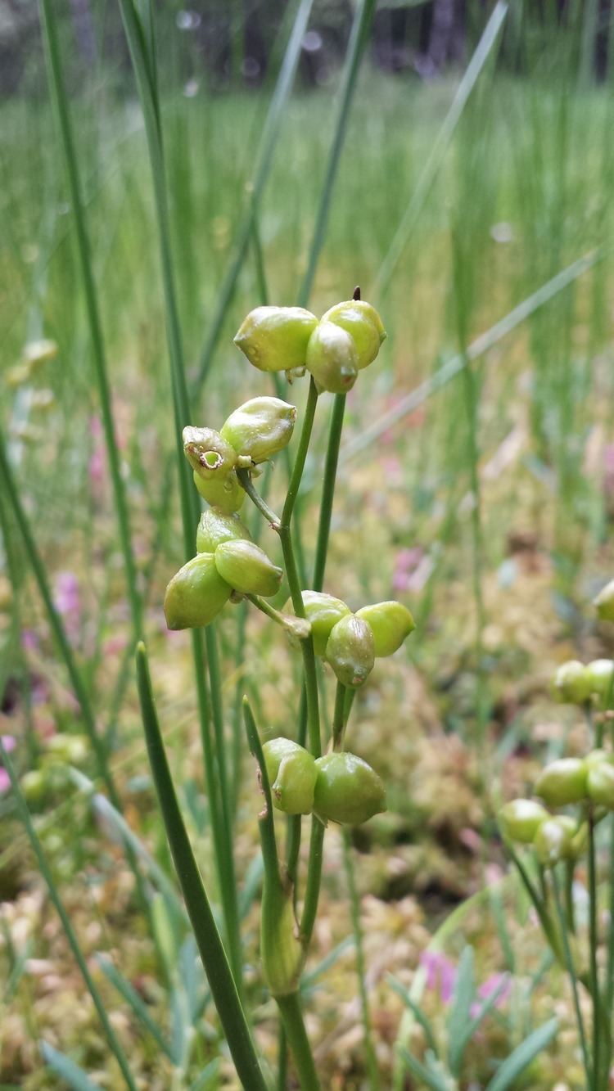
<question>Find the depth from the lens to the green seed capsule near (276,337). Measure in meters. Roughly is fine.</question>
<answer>0.09 m.</answer>
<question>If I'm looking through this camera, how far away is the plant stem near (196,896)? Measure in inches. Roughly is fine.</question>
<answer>3 in.</answer>
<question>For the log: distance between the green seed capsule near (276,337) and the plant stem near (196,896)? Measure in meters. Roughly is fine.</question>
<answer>0.04 m.</answer>
